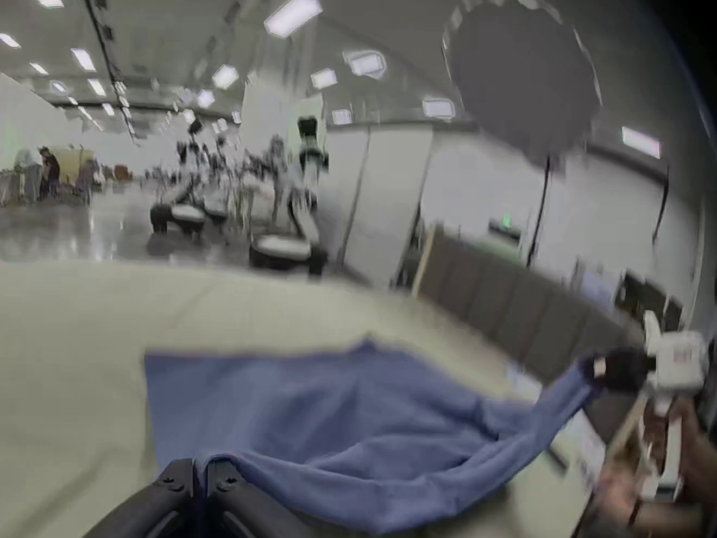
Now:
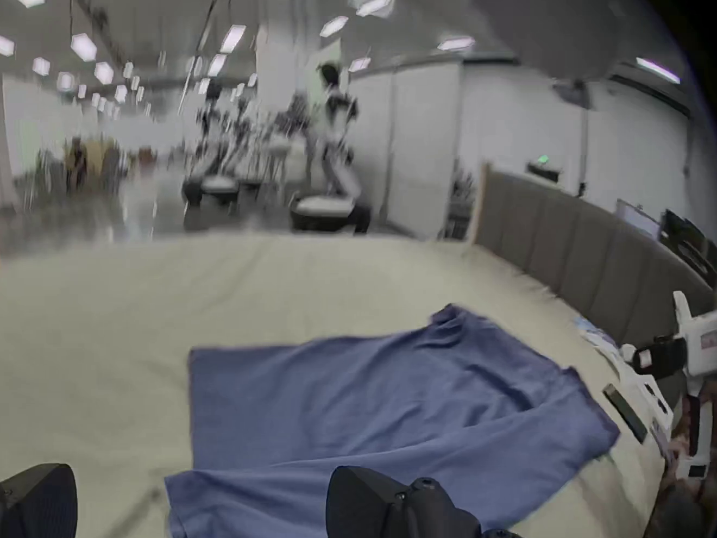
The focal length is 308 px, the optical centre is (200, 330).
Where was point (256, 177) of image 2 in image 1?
[223, 211]
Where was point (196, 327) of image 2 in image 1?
[150, 342]
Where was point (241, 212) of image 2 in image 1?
[205, 241]
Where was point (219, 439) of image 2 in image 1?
[162, 430]
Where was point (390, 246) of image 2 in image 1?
[338, 290]
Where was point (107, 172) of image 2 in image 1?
[81, 183]
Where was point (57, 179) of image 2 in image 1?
[31, 181]
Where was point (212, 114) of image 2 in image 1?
[190, 145]
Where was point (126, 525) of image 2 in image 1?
[81, 489]
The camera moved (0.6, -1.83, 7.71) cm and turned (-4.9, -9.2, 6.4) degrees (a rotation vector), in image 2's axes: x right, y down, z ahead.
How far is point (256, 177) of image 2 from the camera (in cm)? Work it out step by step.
Match in image 1: (223, 211)
Lens distortion: too large to triangulate
Depth by eye ≈ 460.3 cm
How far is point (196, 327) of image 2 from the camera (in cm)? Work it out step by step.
Match in image 1: (150, 342)
Lens distortion: small
With the camera's turn undone = (150, 342) rotated by (4.9, 9.2, -6.4) degrees = (200, 318)
Parallax in y = 318 - 327 = -9 px, too small to triangulate
Depth by eye ≈ 49.4 cm
